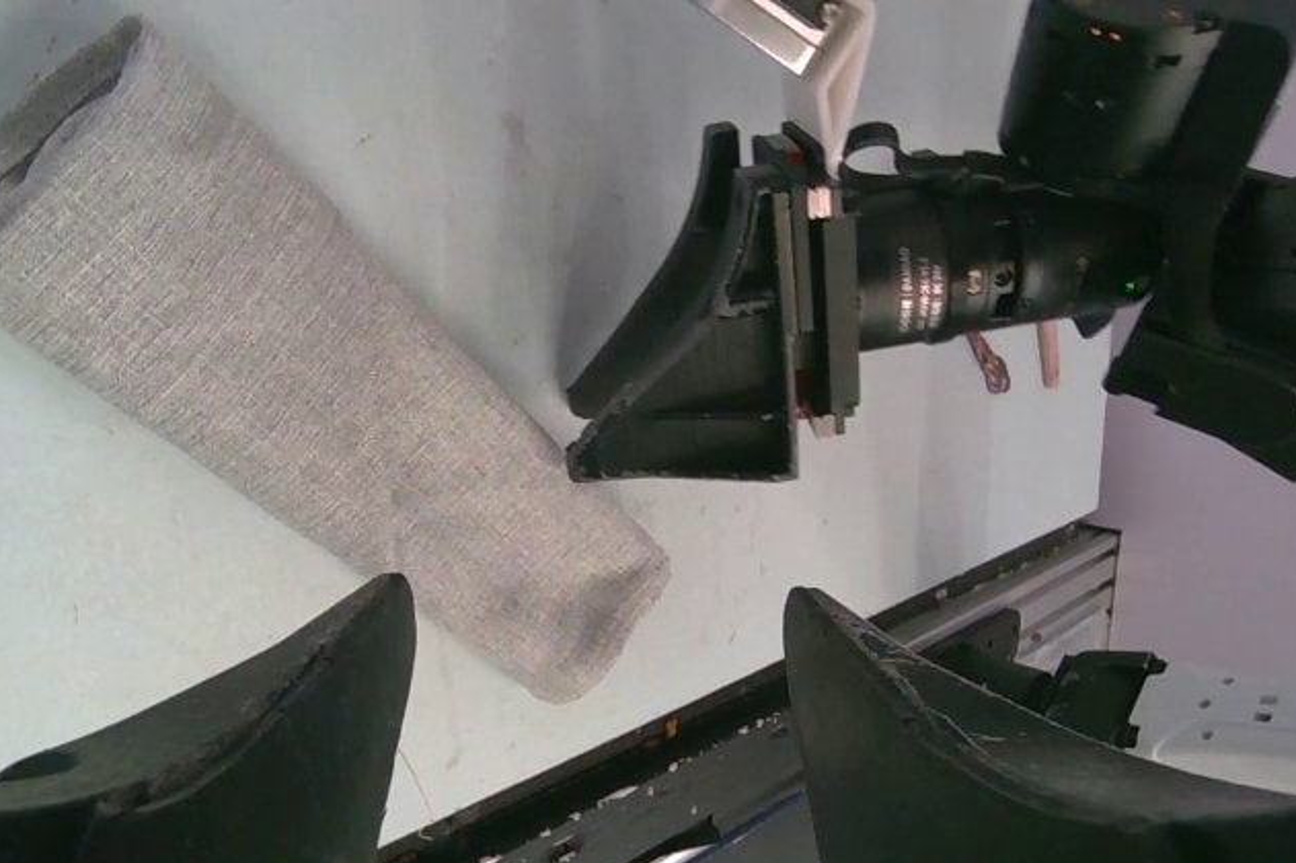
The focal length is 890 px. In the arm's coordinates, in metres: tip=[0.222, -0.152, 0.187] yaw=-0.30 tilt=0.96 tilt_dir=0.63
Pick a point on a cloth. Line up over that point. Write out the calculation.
Cloth: at (161, 257)
Spot straight below the gripper: (249, 489)
Gap right in the picture ≈ -0.024 m
Gap up in the picture ≈ 0.068 m
Picture right, in the arm's axes = (cos(yaw), sin(yaw)) = (cos(-0.30), sin(-0.30)) = (0.955, -0.296)
Picture up, in the arm's axes = (-sin(yaw), cos(yaw)) = (0.296, 0.955)
Move = gap right * picture right + gap up * picture up = -0.024 * (0.955, -0.296) + 0.068 * (0.296, 0.955) = (-0.003, 0.072) m
Target = tip + move = (0.222, -0.152) + (-0.003, 0.072) = (0.219, -0.080) m
Length of the move = sqrt((-0.003)^2 + 0.072^2) = 0.072 m
Lined up already (within 0.02 m)? 0.072 >= 0.02, so no
